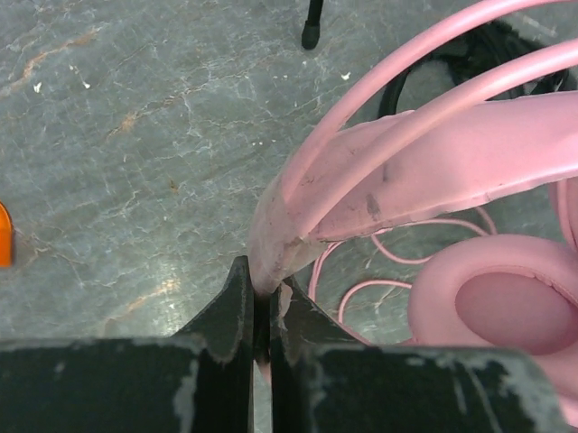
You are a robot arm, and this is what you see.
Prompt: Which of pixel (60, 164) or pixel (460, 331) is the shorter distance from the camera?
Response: pixel (460, 331)

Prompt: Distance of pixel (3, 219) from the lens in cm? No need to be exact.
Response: 35

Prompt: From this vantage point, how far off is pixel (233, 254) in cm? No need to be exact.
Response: 38

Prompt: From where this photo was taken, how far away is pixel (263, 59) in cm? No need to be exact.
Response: 41

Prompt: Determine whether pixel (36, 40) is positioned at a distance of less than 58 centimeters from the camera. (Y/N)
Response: Y

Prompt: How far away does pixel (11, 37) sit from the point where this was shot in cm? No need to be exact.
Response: 38

